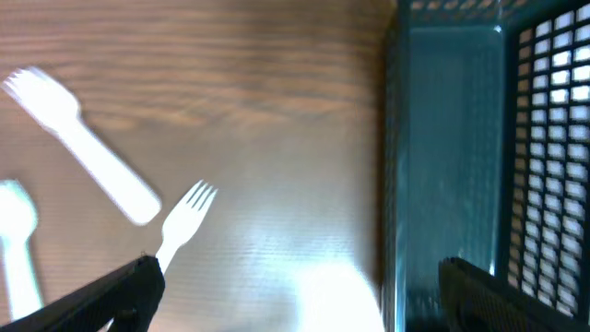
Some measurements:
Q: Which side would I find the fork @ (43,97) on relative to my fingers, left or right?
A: left
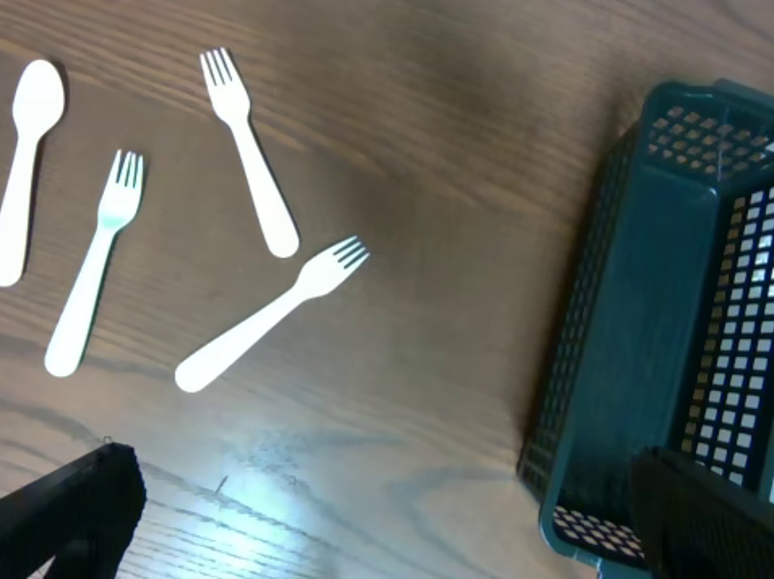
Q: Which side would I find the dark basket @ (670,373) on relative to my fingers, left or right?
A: right
